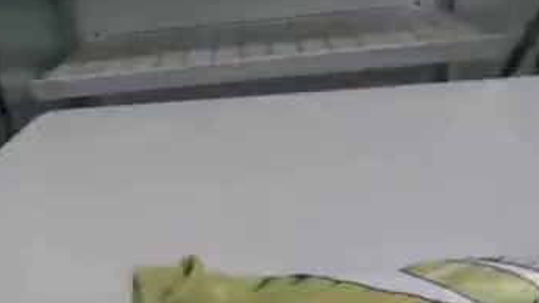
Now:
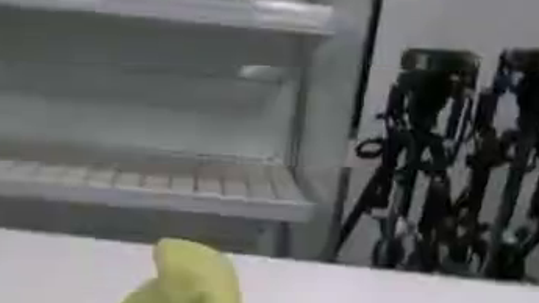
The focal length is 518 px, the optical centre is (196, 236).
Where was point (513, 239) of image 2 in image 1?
out of view
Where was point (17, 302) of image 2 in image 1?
[344, 153]
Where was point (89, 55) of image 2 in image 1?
out of view
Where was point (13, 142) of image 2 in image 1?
[141, 39]
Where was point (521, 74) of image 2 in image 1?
out of view
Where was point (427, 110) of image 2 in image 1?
out of view
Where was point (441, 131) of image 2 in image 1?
out of view
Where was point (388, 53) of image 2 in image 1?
out of view
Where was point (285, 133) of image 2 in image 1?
out of view
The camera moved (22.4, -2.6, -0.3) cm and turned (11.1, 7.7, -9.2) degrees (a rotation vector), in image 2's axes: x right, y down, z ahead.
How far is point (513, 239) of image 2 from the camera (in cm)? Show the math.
In image 1: out of view, so can't triangulate
Estimated depth ~ 128.0 cm
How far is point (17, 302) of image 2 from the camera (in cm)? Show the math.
In image 1: (344, 153)
Lens distortion: small
Without the rotation = (344, 153) rotated by (-11.1, -7.7, 9.2) degrees = (273, 273)
Parallax in x = 273 - 17 = 256 px
Pixels from centre = 273 - 196 = 77 px
Depth = (focal length * move right - pixels from centre * move ahead) / parallax = (518 * 22.4 - 77 * (-0.3)) / 256 = (11603.2 - (-23.1)) / 256 = 11626.3 / 256 = 45.4 cm
